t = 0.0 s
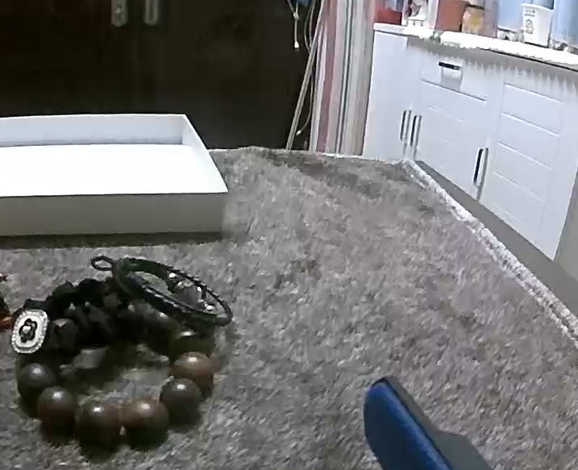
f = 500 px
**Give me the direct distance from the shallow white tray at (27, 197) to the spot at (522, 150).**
About 0.971 m

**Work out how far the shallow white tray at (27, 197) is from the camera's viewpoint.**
About 0.308 m

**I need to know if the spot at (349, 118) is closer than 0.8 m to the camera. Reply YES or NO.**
NO

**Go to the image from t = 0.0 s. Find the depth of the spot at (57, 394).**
About 0.182 m

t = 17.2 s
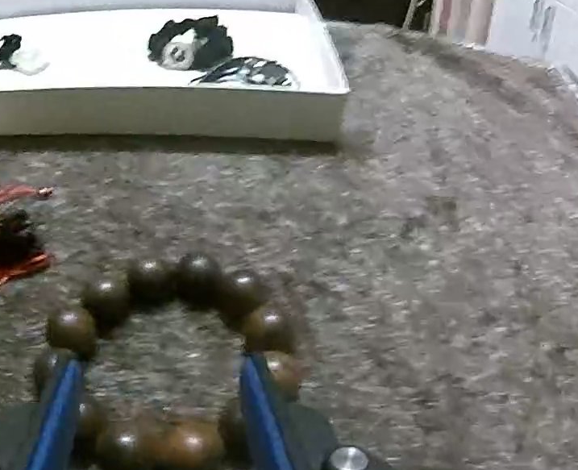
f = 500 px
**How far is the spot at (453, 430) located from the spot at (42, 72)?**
About 0.342 m

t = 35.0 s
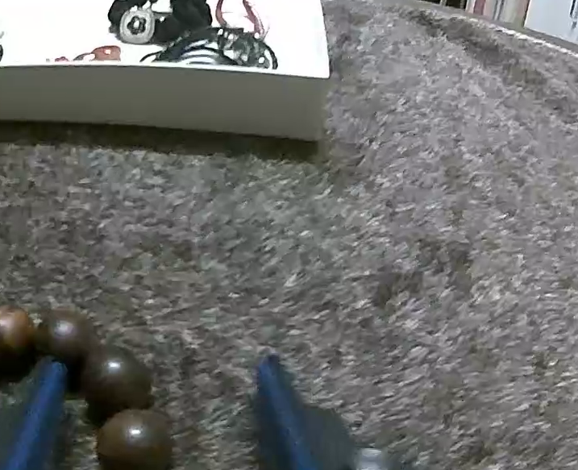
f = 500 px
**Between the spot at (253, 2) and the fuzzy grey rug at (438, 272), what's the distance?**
About 0.246 m

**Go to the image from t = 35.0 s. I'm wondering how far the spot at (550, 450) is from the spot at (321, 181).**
About 0.132 m

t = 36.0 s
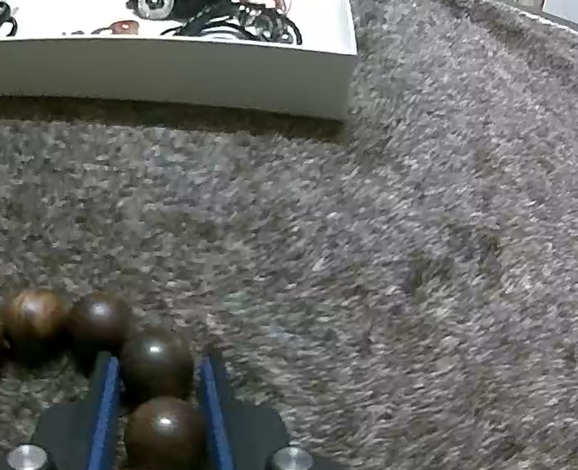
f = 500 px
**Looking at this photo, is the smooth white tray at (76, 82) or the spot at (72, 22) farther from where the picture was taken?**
The spot at (72, 22)

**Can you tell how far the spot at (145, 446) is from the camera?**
About 0.099 m

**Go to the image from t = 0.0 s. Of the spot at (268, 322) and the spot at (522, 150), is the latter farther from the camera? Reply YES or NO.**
YES

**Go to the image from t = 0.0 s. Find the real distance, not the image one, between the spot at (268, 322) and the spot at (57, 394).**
About 0.129 m

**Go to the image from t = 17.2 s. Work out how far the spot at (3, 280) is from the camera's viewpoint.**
About 0.180 m

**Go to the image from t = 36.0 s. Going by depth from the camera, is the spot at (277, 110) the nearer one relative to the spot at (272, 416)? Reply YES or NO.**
NO

